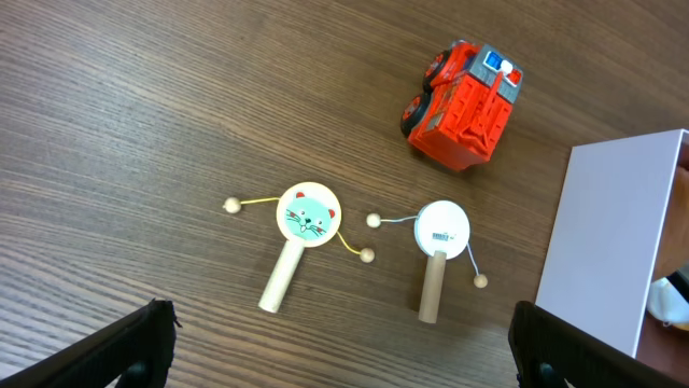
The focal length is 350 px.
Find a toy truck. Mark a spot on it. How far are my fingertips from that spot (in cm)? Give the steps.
Where the fingertips would meet: pixel (341, 318), depth ≈ 9.5 cm
Toy truck: pixel (455, 116), depth ≈ 23.6 cm
Forward = object depth - fingertip depth = 23.6 - 9.5 = 14.1 cm
Right of the fingertips ≈ 7.6 cm
Down from the fingertips ≈ -8.6 cm
Total distance = √(forward² + right² + down²) = √(14.1² + 7.6² + (-8.6)²) = 18.2 cm
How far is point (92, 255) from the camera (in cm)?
24.1
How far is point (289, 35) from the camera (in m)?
0.278
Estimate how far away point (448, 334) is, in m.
0.304
